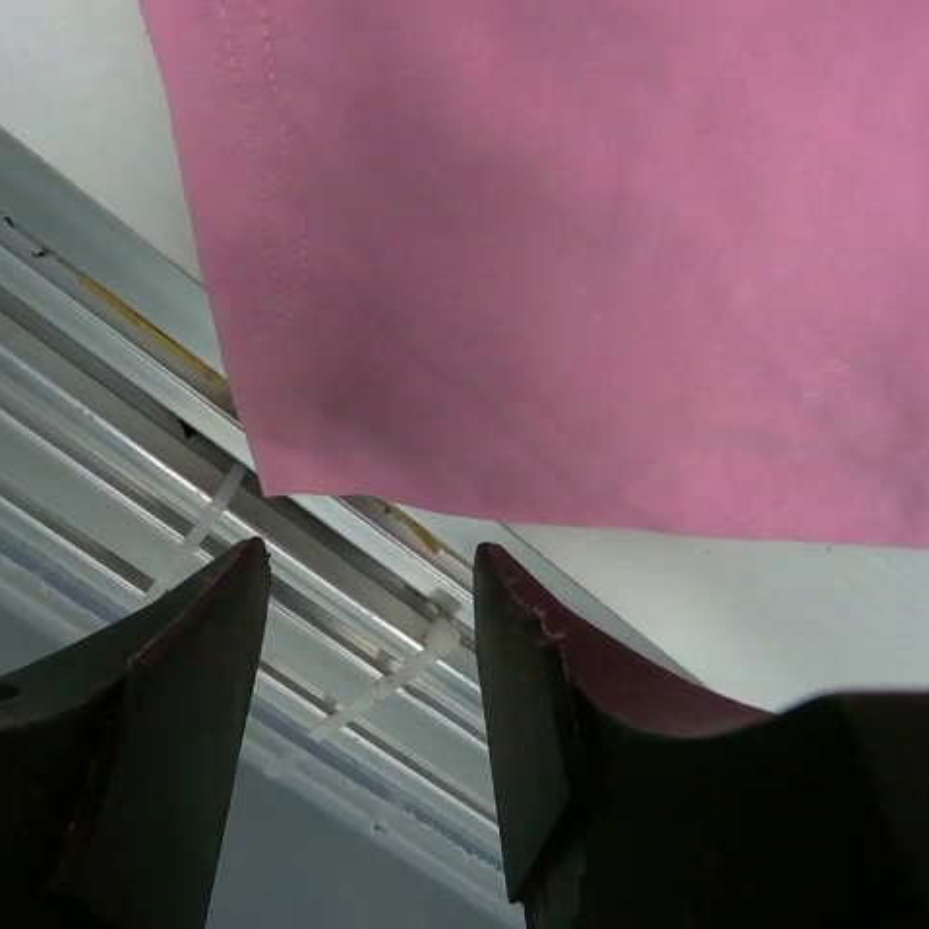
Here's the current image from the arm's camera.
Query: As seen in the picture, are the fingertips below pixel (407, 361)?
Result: yep
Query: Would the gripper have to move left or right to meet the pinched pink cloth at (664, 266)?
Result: right
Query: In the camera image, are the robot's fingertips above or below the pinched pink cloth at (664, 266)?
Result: below
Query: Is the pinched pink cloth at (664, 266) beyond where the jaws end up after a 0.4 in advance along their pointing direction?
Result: yep
